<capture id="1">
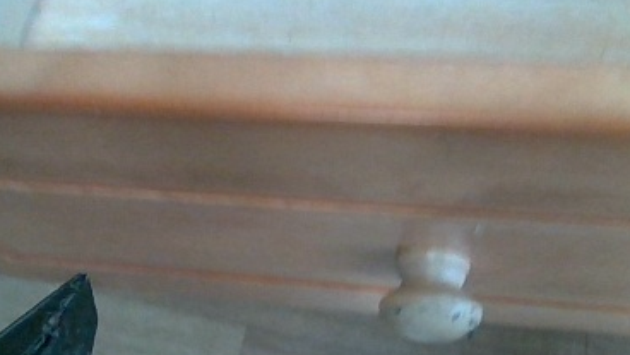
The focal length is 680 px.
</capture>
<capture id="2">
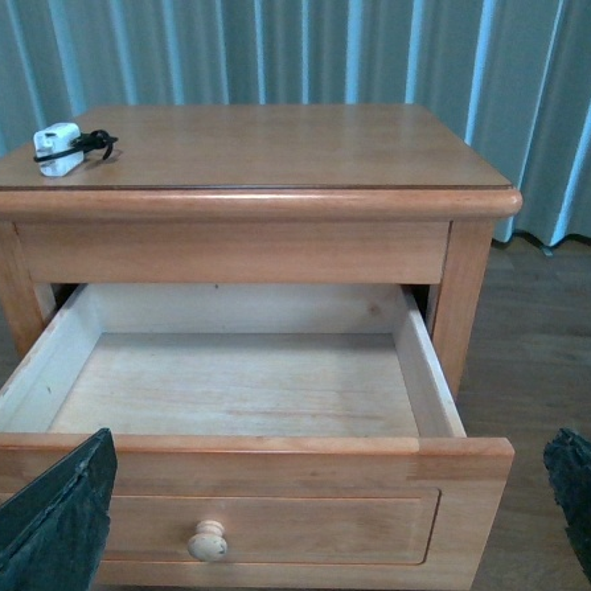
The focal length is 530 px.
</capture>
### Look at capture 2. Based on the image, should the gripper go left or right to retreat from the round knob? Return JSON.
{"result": "right"}

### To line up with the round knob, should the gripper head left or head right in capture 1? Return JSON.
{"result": "right"}

